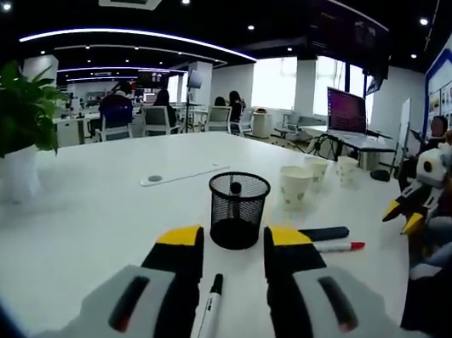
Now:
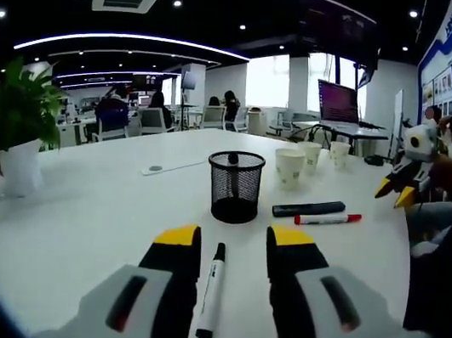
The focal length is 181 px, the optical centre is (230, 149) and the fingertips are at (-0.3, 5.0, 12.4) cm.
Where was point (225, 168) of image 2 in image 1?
[226, 197]
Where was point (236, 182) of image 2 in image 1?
[237, 211]
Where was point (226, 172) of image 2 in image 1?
[227, 201]
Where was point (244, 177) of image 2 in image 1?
[246, 206]
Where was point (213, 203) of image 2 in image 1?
[212, 225]
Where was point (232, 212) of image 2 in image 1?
[232, 237]
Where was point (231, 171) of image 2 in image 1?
[232, 201]
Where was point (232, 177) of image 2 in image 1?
[234, 207]
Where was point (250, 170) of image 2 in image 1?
[253, 200]
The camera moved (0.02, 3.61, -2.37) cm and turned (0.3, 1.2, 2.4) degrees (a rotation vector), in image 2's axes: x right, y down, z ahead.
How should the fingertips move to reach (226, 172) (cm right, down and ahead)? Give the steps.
Match in image 1: (227, 201)
Lens distortion: small
With the camera's turn undone = (227, 201) rotated by (-0.3, -1.2, -2.4) degrees = (225, 202)
Parallax in y = 202 - 172 = 30 px
Pixels from centre = 202 - 149 = 53 px
Depth = (focal length * move down - pixels from centre * move ahead) / parallax = (181 * 3.61 - 53 * (-2.37)) / 30 = (653.41 - (-125.61)) / 30 = 779.02 / 30 = 26.0 cm
Right of the camera = (x - centre x) * depth / focal length = (226 - 230) * 26.0 / 181 = -0.6 cm
Down from the camera = (y - centre y) * depth / focal length = (172 - 149) * 26.0 / 181 = 3.3 cm
From the fingertips = (right, down, depth) - fingertips = (-0.6, 3.3, 26.0) - (-0.3, 5.0, 12.4) = (-0.3, -1.7, 13.6) cm
Would closing now pinch that exact spot? no
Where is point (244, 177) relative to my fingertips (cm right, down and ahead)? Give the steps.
Match in image 1: (246, 206)
Lens distortion: too large to triangulate
Depth ~ 25.1 cm
Right of the camera = (x - centre x) * depth / focal length = (244 - 230) * 25.1 / 181 = 1.9 cm
Down from the camera = (y - centre y) * depth / focal length = (177 - 149) * 25.1 / 181 = 3.9 cm
From the fingertips = (right, down, depth) - fingertips = (1.9, 3.9, 25.1) - (-0.3, 5.0, 12.4) = (2.2, -1.1, 12.7) cm
Would closing now pinch that exact spot? no
